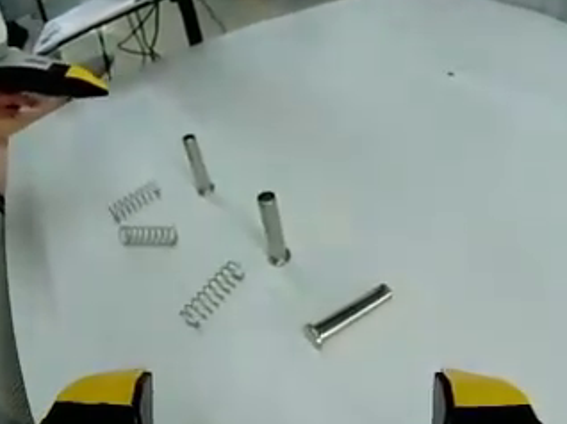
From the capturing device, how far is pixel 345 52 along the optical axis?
0.57m

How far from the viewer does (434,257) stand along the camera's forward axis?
25.3 centimetres

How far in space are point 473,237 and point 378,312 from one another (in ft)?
0.33

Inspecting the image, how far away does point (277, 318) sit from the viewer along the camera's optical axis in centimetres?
23.7

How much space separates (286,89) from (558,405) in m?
0.46

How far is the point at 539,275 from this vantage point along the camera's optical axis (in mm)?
223

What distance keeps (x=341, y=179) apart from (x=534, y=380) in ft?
0.74

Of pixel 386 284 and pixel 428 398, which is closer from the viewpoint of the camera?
pixel 428 398

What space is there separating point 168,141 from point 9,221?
221 mm

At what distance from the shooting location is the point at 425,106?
41.1 centimetres

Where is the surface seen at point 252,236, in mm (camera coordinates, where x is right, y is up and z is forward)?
(-24, -19, 293)

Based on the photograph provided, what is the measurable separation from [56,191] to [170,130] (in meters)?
0.16

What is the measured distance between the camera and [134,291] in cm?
26.8

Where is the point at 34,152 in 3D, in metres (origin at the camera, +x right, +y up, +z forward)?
(-0.385, 0.093, 0.490)

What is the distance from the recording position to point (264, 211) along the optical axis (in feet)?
0.77

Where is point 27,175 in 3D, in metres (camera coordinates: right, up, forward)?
(-0.354, 0.051, 0.436)

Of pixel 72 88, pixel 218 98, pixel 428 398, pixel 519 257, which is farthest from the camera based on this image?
pixel 218 98

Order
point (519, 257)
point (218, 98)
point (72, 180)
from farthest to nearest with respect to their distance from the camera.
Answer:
1. point (218, 98)
2. point (72, 180)
3. point (519, 257)

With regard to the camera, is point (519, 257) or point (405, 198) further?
point (405, 198)

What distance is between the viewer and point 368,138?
0.37 m

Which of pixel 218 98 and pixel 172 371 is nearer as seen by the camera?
pixel 172 371

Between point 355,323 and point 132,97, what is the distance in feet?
1.68

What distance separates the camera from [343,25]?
0.69 m
